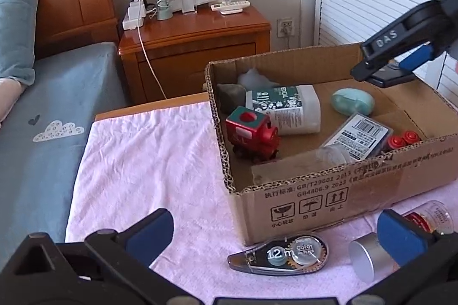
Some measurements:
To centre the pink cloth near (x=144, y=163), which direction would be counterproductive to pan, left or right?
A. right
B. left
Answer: A
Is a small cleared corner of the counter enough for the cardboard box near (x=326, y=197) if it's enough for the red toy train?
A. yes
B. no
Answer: B
